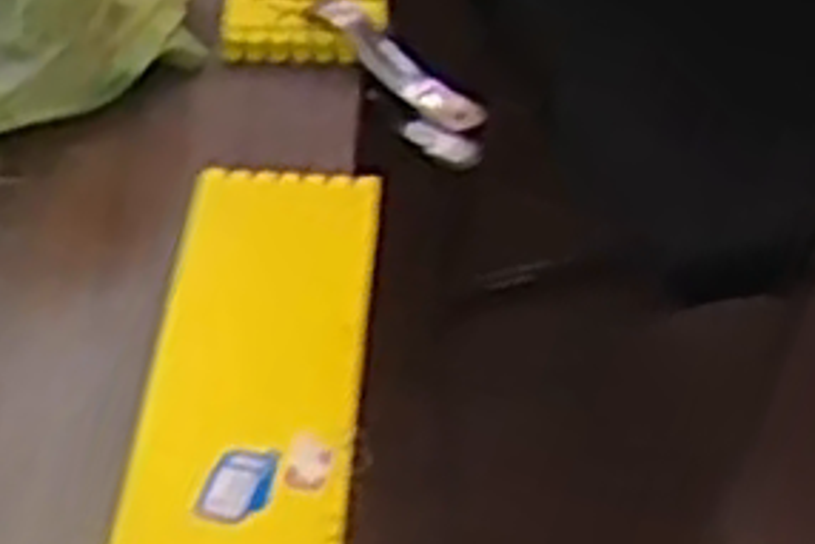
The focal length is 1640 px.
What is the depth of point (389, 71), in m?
0.794
